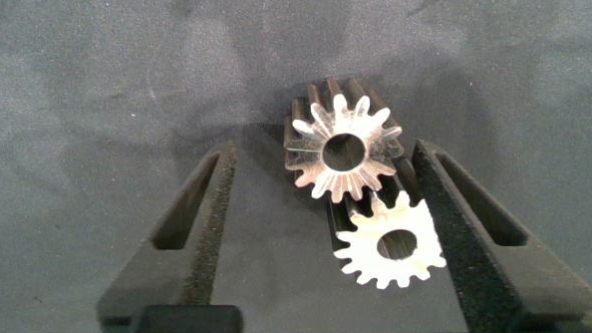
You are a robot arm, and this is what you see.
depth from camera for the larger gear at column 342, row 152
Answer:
About 12.0 cm from the camera.
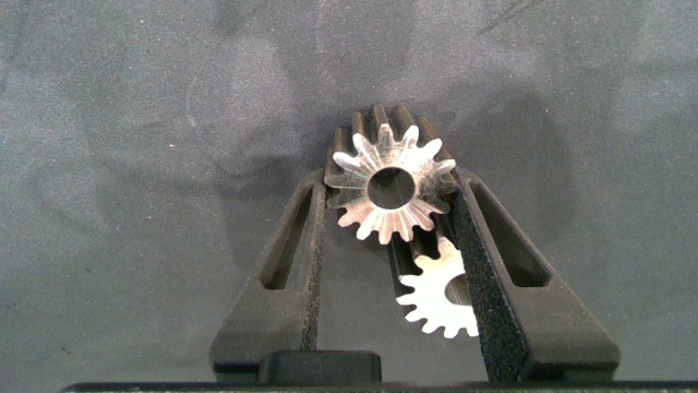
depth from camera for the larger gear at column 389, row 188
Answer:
About 11.3 cm from the camera.
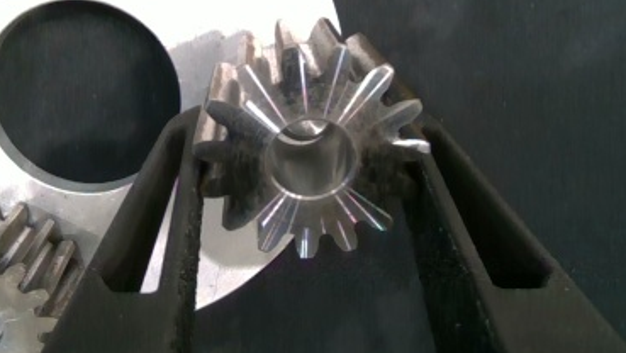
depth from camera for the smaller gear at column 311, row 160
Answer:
About 10.5 cm from the camera.
